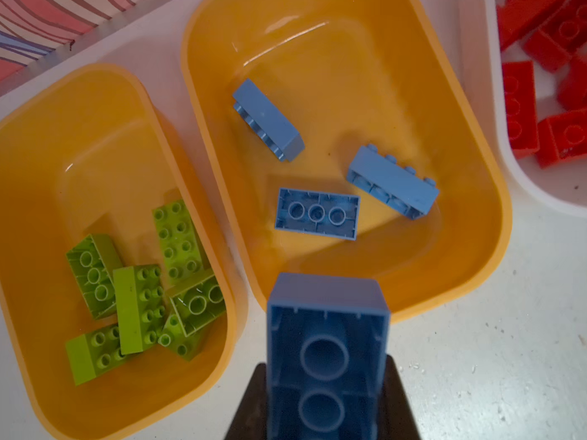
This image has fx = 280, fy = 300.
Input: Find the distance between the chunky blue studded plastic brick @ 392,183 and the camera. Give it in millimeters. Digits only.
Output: 202
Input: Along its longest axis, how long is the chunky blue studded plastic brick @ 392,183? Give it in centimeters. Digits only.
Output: 6.3
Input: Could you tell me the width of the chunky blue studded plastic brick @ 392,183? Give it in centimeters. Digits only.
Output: 3.0
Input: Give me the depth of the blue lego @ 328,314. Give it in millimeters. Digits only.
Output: 75
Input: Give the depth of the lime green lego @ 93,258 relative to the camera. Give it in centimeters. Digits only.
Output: 24.7
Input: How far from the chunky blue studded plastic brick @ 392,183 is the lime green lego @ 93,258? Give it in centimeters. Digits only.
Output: 25.7
